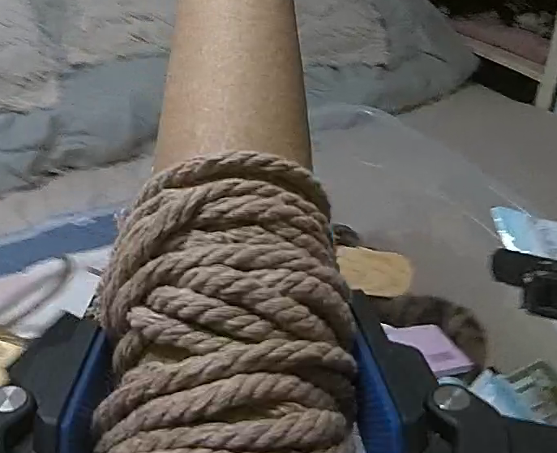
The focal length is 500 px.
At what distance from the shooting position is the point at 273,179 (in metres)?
0.107

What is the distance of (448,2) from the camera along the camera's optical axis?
1308 mm

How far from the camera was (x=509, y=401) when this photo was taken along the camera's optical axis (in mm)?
317

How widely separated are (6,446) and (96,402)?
0.025 metres

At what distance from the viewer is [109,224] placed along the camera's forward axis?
0.626 meters

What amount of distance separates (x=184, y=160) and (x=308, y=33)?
3.073ft

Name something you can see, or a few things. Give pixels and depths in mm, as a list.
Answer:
- sachet [554,241]: 270 mm
- cardboard tube [234,58]: 126 mm

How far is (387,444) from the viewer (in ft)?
0.260

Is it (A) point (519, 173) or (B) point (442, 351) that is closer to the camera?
(B) point (442, 351)

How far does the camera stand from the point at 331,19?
98.5 centimetres

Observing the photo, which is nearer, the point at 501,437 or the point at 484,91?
the point at 501,437

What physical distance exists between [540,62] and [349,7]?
53.3 cm

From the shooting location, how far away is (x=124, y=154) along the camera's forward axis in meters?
0.792

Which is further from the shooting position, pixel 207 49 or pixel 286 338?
pixel 207 49

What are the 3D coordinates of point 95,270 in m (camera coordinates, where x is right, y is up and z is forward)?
(-0.205, -0.053, 0.535)

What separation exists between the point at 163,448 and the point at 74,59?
819mm

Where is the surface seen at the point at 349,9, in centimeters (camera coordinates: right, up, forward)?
(16.5, 46.8, 101.1)

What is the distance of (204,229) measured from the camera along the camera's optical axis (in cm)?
9.7
